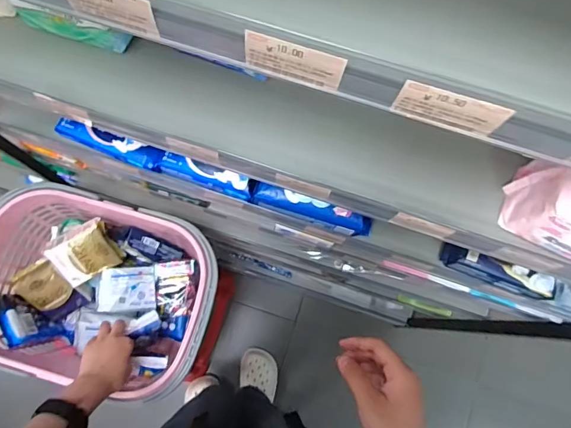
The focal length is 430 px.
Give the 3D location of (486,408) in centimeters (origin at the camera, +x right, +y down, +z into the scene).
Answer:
(74.4, 72.4, 162.9)

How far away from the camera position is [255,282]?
146.6 cm

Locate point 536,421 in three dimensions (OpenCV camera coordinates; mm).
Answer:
(906, 754, 1602)

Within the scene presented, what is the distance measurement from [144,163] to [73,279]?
1.112 feet

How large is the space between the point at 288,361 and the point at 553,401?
1.000 metres

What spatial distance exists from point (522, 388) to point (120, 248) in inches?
60.72

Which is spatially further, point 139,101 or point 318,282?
point 318,282

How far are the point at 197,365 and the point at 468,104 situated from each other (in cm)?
122.8

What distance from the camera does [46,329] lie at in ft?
2.539

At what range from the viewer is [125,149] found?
56.9 cm

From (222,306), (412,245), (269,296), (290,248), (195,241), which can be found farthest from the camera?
(269,296)

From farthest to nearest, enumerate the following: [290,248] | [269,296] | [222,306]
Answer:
1. [269,296]
2. [222,306]
3. [290,248]

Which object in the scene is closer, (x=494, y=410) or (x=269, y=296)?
(x=269, y=296)

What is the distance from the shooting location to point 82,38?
0.434m

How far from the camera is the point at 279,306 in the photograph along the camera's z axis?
58.24 inches

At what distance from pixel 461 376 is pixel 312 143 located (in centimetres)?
125.9

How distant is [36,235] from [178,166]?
0.406 m

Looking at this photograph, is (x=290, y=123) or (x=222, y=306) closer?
(x=290, y=123)

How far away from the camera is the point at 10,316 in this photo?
27.73 inches

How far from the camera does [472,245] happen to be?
442 mm

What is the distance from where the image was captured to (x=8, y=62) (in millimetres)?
508

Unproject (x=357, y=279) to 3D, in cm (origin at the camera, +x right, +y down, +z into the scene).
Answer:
(16.9, 15.7, 103.3)

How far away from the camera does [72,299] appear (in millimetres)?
791
